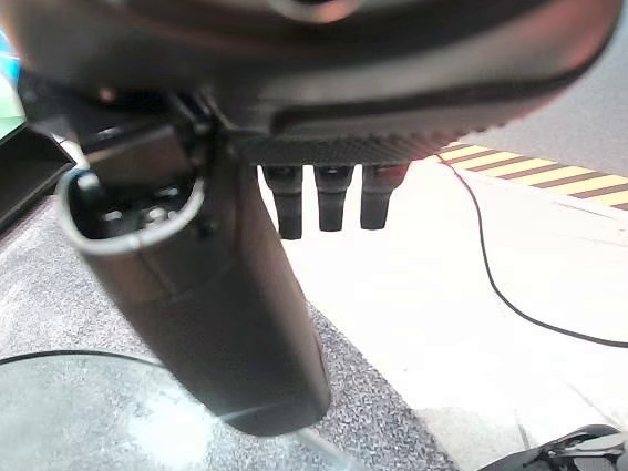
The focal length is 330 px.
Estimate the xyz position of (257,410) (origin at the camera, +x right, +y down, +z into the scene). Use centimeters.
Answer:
(-1.6, 4.8, 8.9)

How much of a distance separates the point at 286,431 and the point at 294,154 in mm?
82

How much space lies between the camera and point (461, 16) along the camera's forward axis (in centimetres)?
4.7

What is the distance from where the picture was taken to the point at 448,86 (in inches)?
2.07

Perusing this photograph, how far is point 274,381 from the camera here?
0.086m

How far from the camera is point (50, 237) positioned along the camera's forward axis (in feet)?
3.125

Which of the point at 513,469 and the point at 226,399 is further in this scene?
the point at 513,469

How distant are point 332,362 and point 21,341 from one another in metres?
0.726

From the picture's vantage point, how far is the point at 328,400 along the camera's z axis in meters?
0.107

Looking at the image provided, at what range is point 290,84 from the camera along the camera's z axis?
52 mm

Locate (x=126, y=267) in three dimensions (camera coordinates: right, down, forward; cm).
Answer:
(-3.4, 0.6, 5.9)

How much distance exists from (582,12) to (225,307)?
0.081 metres

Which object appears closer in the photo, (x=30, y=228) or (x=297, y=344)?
(x=297, y=344)

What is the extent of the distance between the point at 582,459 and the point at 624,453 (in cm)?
7.0

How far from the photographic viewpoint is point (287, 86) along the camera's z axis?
52mm

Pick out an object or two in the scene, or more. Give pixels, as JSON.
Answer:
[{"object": "table", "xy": [90, 447]}]

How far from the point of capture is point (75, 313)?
0.746 metres

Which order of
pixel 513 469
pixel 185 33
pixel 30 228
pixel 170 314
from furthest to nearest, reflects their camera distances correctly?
1. pixel 30 228
2. pixel 513 469
3. pixel 170 314
4. pixel 185 33
